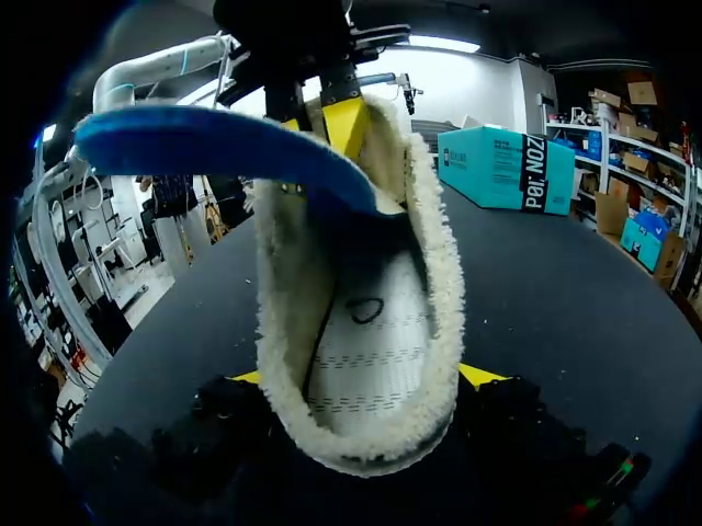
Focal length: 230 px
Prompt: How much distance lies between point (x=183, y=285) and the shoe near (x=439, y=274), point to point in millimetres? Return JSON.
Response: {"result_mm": 284}

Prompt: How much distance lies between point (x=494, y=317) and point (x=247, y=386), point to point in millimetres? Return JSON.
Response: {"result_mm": 147}

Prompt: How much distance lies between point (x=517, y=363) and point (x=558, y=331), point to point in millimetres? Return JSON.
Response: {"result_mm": 50}

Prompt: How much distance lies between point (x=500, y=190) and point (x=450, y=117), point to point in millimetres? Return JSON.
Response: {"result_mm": 3104}

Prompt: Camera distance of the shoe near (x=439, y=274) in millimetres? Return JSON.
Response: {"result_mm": 78}

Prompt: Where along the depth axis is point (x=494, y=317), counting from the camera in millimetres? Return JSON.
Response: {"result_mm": 138}

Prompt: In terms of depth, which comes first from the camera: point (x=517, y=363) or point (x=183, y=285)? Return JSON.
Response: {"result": "point (x=517, y=363)"}

